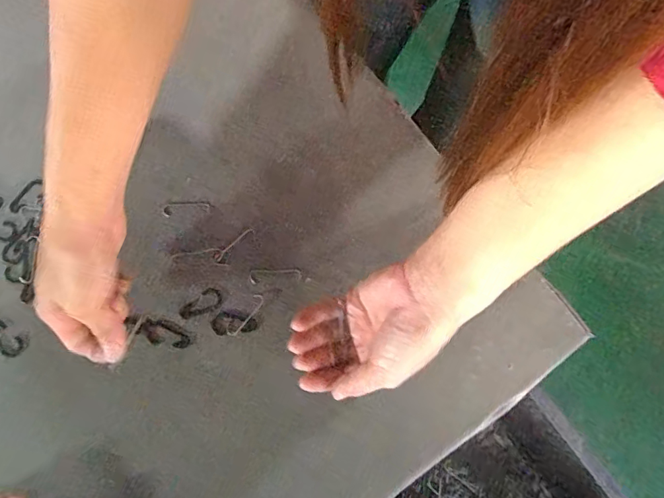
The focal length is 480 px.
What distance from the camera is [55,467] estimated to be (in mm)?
348

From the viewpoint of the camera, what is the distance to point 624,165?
24.7cm

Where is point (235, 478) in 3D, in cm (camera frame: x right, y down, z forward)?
(-7.3, 17.4, 36.1)

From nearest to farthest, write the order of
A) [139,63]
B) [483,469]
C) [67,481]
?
[139,63] → [67,481] → [483,469]

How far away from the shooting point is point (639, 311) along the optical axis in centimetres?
120.0

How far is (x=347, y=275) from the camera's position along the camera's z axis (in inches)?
15.95

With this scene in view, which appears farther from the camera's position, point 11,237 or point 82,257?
point 11,237

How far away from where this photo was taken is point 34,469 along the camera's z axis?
0.346 meters

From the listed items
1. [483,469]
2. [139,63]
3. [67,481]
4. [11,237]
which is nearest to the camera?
[139,63]

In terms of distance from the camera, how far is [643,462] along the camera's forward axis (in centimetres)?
109.0

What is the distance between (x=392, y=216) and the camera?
0.418m

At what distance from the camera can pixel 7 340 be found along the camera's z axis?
373 mm

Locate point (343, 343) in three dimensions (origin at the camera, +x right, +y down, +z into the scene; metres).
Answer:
(0.008, 0.070, 0.363)

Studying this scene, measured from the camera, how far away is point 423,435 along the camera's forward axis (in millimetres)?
385

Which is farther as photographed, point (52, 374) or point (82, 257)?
point (52, 374)

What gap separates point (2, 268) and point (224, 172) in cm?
20.3

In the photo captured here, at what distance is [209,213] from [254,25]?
0.617 ft

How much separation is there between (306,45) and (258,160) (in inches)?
4.77

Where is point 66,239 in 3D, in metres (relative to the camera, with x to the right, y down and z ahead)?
(-0.154, -0.006, 0.270)

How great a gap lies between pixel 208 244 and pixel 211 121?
0.114 m

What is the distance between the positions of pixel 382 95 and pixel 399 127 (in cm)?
3.5

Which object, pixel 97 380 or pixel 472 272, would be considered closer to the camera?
pixel 472 272

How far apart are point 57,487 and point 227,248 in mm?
219
